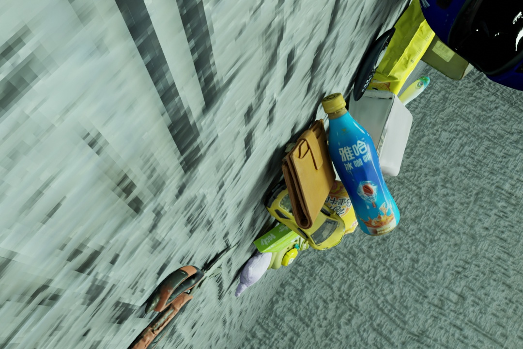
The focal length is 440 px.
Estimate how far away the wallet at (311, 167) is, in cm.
60.3
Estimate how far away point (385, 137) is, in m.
0.82
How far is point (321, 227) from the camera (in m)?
0.65
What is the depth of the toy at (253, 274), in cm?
86.7
